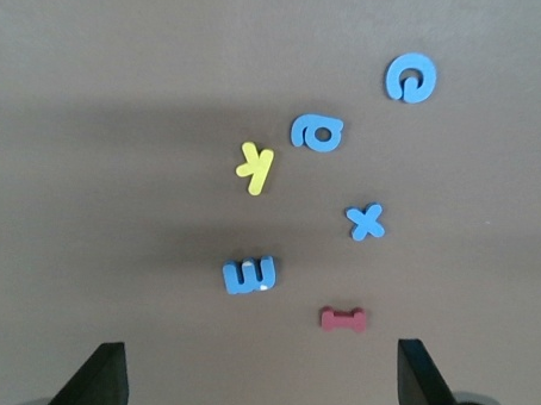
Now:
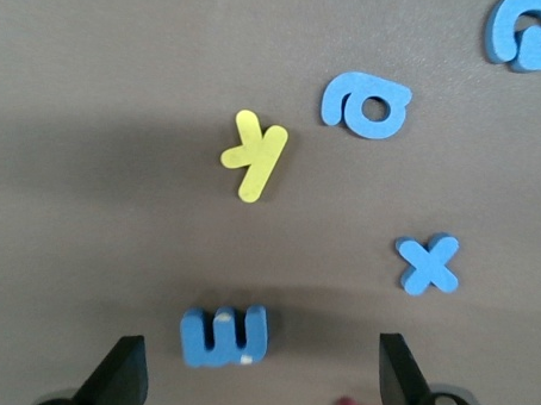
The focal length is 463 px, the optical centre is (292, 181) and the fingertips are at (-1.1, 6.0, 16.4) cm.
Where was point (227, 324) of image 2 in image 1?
[250, 267]
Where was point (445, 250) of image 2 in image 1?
[374, 212]
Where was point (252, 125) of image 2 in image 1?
[252, 151]
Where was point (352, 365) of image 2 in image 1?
[328, 284]
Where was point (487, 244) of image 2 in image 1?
[400, 207]
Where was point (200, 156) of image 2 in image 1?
[224, 170]
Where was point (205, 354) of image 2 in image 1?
[239, 286]
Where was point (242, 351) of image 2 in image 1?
[261, 283]
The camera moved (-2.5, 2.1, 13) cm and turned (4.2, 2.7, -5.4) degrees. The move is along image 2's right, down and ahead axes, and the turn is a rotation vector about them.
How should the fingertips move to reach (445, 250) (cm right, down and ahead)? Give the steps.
Same point in image 1: (374, 212)
Lens distortion: small
Corrected for the turn = (374, 212) rotated by (-4.2, -2.7, 5.4) degrees = (347, 253)
Shift in x = 347 − 445 = -98 px
Pixels from centre = 347 − 292 = 55 px
Depth = (focal length × move right − pixels from centre × move ahead) / shift = (463 × (-2.5) − 55 × 13) / (-98) = (-1157.5 − 715) / (-98) = -1872.5 / (-98) = 19.1 cm
Right of the camera = (x − centre x) × depth / focal length = (445 − 292) × 19.1 / 463 = 6.3 cm
Down from the camera = (y − centre y) × depth / focal length = (250 − 181) × 19.1 / 463 = 2.8 cm
Offset = (right, down, depth) − fingertips = (6.3, 2.8, 19.1) − (-1.1, 6.0, 16.4) = (7.4, -3.2, 2.7) cm
Would the fingertips close on that exact spot? no
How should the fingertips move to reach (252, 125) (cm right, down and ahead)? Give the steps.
Same point in image 1: (252, 151)
Lens distortion: small
Corrected for the turn = (252, 151) rotated by (-4.2, -2.7, 5.4) degrees = (231, 180)
Shift in y = 180 − 125 = 55 px
Pixels from centre = 180 − 181 = -1 px
Depth = (focal length × move down − pixels from centre × move ahead) / shift = (463 × 2.1 − (-1) × 13) / 55 = (972.3 − (-13)) / 55 = 985.3 / 55 = 17.9 cm
Right of the camera = (x − centre x) × depth / focal length = (252 − 292) × 17.9 / 463 = -1.5 cm
Down from the camera = (y − centre y) × depth / focal length = (125 − 181) × 17.9 / 463 = -2.2 cm
Offset = (right, down, depth) − fingertips = (-1.5, -2.2, 17.9) − (-1.1, 6.0, 16.4) = (-0.4, -8.2, 1.5) cm
Would the fingertips close on that exact spot? no
